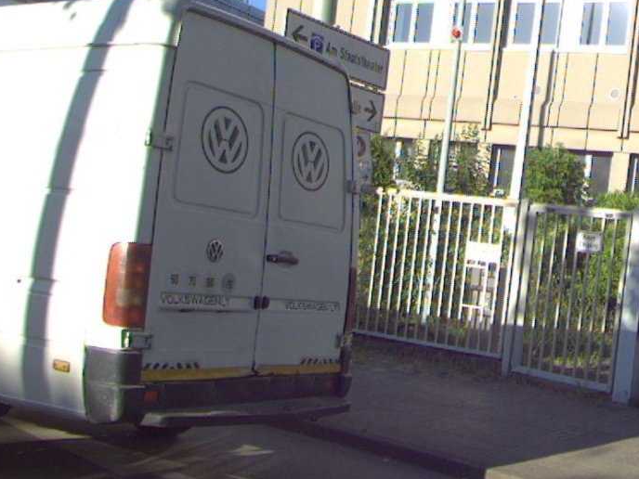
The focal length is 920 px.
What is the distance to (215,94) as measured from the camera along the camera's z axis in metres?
5.10

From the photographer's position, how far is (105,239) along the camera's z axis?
475 cm

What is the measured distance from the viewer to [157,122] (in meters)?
4.79

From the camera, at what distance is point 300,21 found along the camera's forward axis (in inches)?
408

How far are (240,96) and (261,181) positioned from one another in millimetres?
465

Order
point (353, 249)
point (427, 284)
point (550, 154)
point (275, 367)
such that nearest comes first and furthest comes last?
point (275, 367), point (353, 249), point (427, 284), point (550, 154)

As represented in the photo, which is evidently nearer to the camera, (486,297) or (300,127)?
(300,127)

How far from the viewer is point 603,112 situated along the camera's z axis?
27.1 m

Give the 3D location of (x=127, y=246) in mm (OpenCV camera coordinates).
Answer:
(-892, 38, 4649)

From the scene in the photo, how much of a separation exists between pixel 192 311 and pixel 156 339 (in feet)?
0.81

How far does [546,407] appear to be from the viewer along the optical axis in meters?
8.82

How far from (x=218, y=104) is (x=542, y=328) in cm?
759

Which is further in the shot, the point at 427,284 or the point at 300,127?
the point at 427,284

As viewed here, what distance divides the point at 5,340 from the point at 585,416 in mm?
5485

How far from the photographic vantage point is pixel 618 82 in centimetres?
2704

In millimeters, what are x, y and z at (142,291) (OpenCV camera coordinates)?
(-835, 246, 4700)

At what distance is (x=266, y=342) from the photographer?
17.7ft

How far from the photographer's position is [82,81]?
5.09m

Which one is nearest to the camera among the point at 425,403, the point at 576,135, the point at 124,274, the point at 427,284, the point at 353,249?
the point at 124,274

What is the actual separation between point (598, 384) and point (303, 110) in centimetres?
537

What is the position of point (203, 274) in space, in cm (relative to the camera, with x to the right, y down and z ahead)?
(-58, 18, 499)

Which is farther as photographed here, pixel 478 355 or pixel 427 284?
pixel 427 284

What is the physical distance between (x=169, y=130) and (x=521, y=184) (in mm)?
16951
